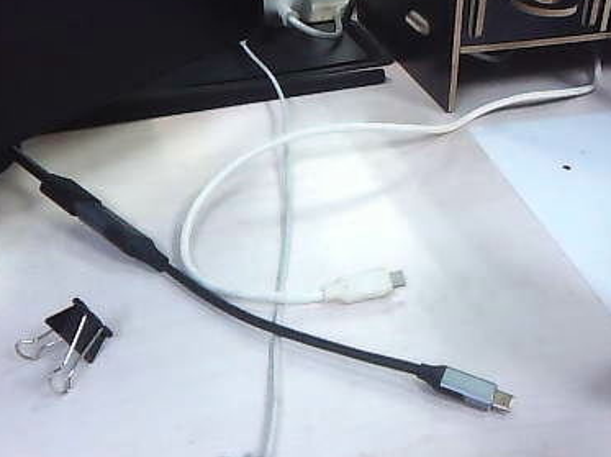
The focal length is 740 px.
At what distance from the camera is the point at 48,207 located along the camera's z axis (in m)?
0.417

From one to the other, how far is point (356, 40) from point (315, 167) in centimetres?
19.8

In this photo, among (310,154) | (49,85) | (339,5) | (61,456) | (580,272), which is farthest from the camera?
(339,5)

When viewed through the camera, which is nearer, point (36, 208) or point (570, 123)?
point (36, 208)

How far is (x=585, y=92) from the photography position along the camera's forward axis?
1.667 ft

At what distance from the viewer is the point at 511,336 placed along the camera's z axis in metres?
0.320

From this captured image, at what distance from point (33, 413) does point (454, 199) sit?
9.31 inches

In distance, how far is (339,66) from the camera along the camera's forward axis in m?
0.559

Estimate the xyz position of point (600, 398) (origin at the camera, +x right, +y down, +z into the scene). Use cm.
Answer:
(11.4, 6.6, 29.1)

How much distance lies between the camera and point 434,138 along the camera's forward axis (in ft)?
1.535

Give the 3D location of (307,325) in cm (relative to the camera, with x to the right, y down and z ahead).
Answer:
(0.1, 4.2, 33.0)

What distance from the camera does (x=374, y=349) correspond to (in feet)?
1.038

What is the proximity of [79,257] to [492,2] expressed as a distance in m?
0.290

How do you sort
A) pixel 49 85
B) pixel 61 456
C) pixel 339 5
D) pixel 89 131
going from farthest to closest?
pixel 339 5 → pixel 89 131 → pixel 49 85 → pixel 61 456

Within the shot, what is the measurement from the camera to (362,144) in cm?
46.5

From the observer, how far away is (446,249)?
1.222ft

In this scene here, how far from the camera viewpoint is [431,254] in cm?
36.9

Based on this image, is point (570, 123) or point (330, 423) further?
point (570, 123)

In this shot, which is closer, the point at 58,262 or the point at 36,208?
the point at 58,262

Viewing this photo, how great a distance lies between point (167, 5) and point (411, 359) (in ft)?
0.810

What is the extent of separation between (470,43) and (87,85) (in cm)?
23.8

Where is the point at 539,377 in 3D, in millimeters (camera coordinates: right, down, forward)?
(94, 59, 301)

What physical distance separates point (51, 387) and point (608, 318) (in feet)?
0.777
